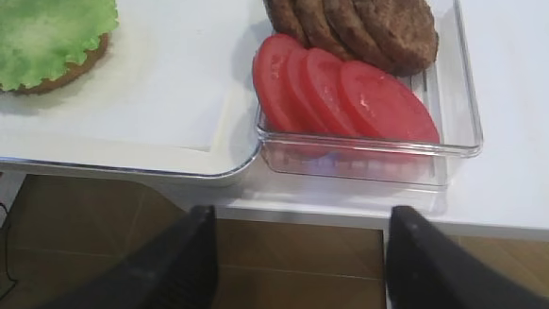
- end effector lateral offset to the tomato slices seen at column 344, row 97: Right: 1 in
- the tomato slices seen at column 344, row 97 depth: 11 in
